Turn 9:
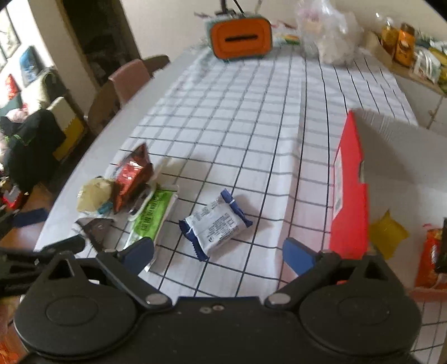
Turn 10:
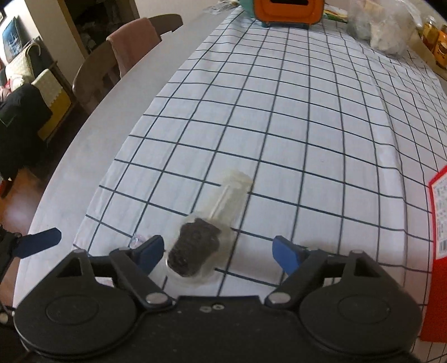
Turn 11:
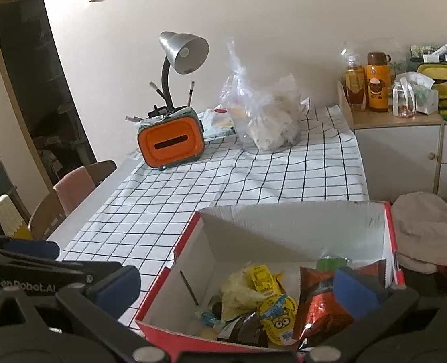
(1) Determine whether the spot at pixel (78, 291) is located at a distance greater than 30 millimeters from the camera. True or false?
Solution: True.
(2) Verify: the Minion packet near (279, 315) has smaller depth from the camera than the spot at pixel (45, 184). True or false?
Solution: True.
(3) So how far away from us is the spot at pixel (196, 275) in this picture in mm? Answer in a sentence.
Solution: The spot at pixel (196, 275) has a depth from the camera of 426 millimeters.
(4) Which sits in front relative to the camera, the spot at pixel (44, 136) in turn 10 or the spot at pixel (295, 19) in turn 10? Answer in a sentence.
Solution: Checking the spot at pixel (44, 136) in turn 10 against the spot at pixel (295, 19) in turn 10, the one with less depth is the spot at pixel (295, 19) in turn 10.
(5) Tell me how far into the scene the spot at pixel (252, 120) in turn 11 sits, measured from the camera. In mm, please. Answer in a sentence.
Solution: The depth at the spot at pixel (252, 120) in turn 11 is 792 millimeters.
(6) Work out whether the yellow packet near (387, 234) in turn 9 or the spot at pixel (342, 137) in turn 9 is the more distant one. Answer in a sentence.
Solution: Of the yellow packet near (387, 234) in turn 9 and the spot at pixel (342, 137) in turn 9, the camera is farther from the spot at pixel (342, 137) in turn 9.
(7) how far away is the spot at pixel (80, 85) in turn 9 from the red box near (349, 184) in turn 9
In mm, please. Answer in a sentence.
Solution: As the crow flies, the red box near (349, 184) in turn 9 to the spot at pixel (80, 85) in turn 9 is 2303 millimeters.
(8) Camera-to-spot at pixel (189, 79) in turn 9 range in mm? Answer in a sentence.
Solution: Seen from the camera, the spot at pixel (189, 79) in turn 9 lies at a depth of 530 millimeters.
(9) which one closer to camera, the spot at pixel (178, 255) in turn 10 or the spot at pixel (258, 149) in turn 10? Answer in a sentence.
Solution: Of the spot at pixel (178, 255) in turn 10 and the spot at pixel (258, 149) in turn 10, the camera is closer to the spot at pixel (178, 255) in turn 10.
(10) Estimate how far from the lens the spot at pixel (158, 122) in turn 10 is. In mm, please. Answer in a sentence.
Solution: In camera coordinates, the spot at pixel (158, 122) in turn 10 has a depth of 255 millimeters.
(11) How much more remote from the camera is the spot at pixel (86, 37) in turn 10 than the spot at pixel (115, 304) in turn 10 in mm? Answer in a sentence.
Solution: The spot at pixel (86, 37) in turn 10 sits deeper in the scene than the spot at pixel (115, 304) in turn 10, by 1912 millimeters.
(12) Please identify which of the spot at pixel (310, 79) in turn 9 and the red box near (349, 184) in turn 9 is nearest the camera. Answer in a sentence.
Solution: Comparing the spot at pixel (310, 79) in turn 9 and the red box near (349, 184) in turn 9, the smaller distance from the camera belongs to the red box near (349, 184) in turn 9.
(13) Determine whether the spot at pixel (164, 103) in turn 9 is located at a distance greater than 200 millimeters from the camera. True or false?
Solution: True.
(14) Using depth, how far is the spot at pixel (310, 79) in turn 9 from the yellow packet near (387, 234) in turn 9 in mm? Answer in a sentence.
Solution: The straight-line distance between the spot at pixel (310, 79) in turn 9 and the yellow packet near (387, 234) in turn 9 is 428 millimeters.
